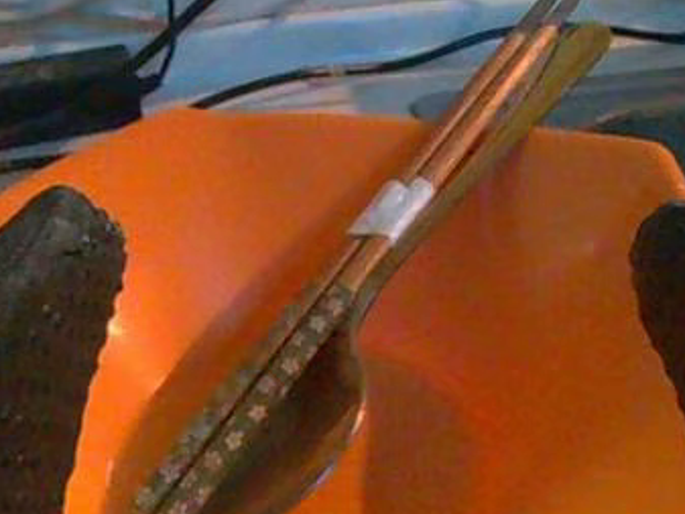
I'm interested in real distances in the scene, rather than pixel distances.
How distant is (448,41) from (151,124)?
26.8 centimetres

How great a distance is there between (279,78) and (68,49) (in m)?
0.120

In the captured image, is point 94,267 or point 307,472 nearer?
point 94,267

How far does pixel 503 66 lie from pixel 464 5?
0.253 meters

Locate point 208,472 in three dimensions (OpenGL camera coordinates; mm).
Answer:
(-29, -46, -182)

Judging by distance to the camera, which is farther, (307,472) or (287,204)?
(287,204)

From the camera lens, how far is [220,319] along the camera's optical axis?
0.782ft

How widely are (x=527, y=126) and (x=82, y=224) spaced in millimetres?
163

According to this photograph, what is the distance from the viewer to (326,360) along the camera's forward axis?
7.76 inches

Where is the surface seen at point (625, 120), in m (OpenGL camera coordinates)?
(0.143, 0.069, -0.419)

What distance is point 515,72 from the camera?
9.48 inches

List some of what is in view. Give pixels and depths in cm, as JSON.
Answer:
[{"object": "spoon", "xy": [283, 429], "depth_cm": 19.0}]

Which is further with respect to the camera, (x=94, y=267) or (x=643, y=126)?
(x=643, y=126)

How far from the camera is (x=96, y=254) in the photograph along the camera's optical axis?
93 mm

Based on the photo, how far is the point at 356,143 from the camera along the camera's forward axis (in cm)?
24.2

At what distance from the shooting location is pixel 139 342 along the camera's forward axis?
236 millimetres

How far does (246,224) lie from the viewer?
0.245 meters

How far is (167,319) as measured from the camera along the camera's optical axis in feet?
0.785
